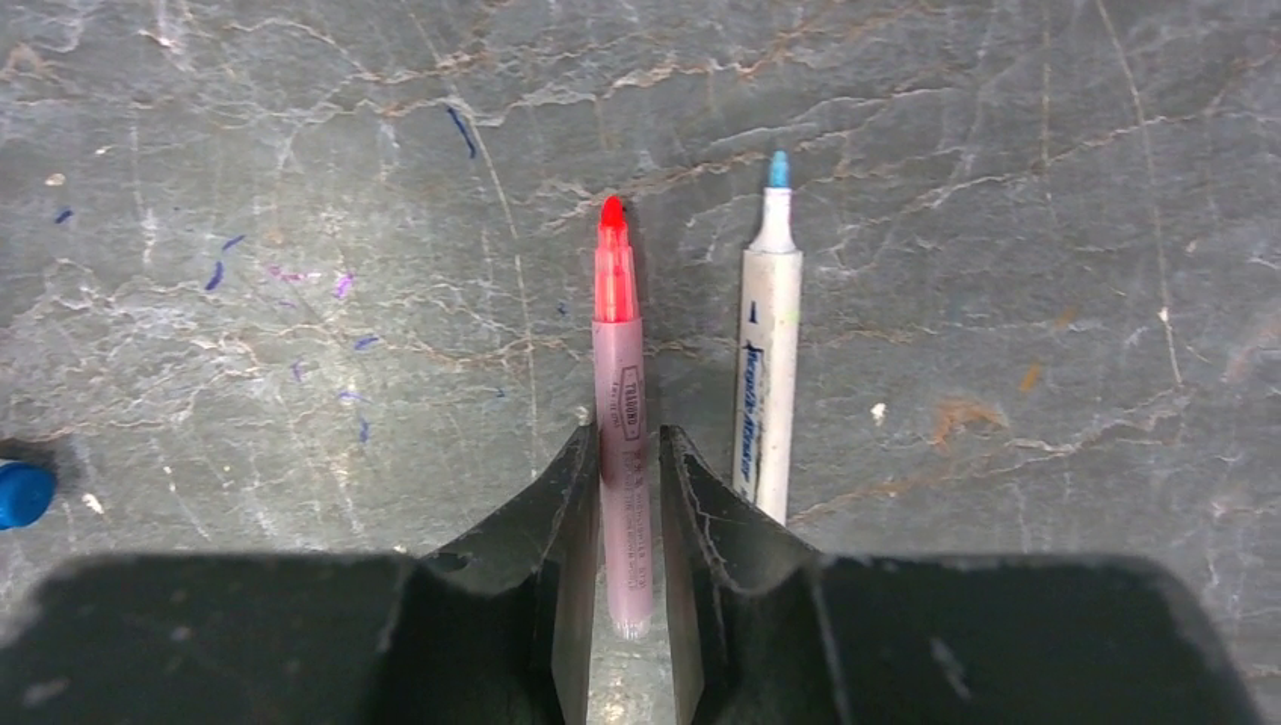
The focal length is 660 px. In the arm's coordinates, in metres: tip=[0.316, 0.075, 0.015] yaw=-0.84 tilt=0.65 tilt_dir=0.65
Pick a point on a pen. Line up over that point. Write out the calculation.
Pen: pixel (615, 320)
Spot straight below the gripper: (630, 438)
Offset right in the picture: about -0.004 m
Offset up in the picture: about 0.027 m
Picture right, in the arm's axes = (cos(yaw), sin(yaw)) = (cos(-0.84), sin(-0.84)) = (0.667, -0.745)
Picture up, in the arm's axes = (-sin(yaw), cos(yaw)) = (0.745, 0.667)
Move = offset right * picture right + offset up * picture up = -0.004 * (0.667, -0.745) + 0.027 * (0.745, 0.667) = (0.017, 0.021) m
Goal = tip + move = (0.316, 0.075) + (0.017, 0.021) = (0.333, 0.096) m
Distance to move = sqrt(0.017^2 + 0.021^2) = 0.027 m
Lined up already (within 0.02 m)? 0.027 >= 0.02, so no
